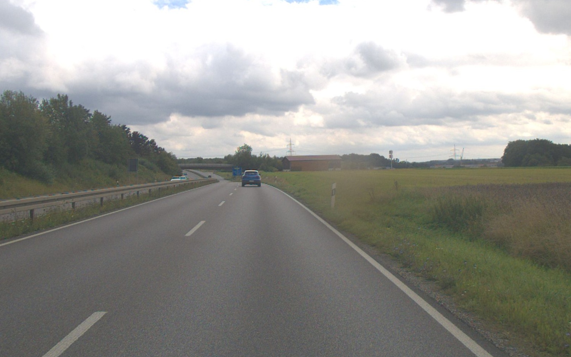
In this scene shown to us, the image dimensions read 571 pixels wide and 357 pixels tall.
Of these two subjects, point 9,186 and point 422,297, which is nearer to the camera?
point 422,297

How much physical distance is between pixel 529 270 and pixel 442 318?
4145 mm

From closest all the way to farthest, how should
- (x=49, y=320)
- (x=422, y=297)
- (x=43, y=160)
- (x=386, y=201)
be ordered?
(x=49, y=320) < (x=422, y=297) < (x=386, y=201) < (x=43, y=160)

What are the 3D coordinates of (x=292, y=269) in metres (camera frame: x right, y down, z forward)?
(0.11, 1.33, 9.48)

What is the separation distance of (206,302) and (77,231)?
9.16 m

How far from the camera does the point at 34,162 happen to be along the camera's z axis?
57.8 m

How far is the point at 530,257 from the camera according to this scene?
12114mm

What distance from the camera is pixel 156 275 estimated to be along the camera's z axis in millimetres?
9012

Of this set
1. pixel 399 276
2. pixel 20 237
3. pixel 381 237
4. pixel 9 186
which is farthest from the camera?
pixel 9 186

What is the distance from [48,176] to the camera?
195 ft

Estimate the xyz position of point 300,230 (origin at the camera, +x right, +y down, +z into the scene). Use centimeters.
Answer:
(37, 126, 1575)

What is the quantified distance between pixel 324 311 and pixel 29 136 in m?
55.5

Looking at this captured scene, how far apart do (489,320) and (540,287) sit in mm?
1738

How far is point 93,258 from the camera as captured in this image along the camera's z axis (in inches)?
423

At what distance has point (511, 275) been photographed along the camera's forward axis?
859 centimetres

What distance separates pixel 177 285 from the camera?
8161 millimetres

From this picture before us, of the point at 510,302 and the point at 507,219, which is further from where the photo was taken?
the point at 507,219

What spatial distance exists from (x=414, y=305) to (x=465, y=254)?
3779mm

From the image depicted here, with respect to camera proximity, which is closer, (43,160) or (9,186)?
(9,186)

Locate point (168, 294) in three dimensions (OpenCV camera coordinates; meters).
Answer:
(-1.46, 1.37, 7.68)

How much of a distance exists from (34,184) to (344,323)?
180ft

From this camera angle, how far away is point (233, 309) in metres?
6.69

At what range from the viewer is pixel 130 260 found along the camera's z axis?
10.4m
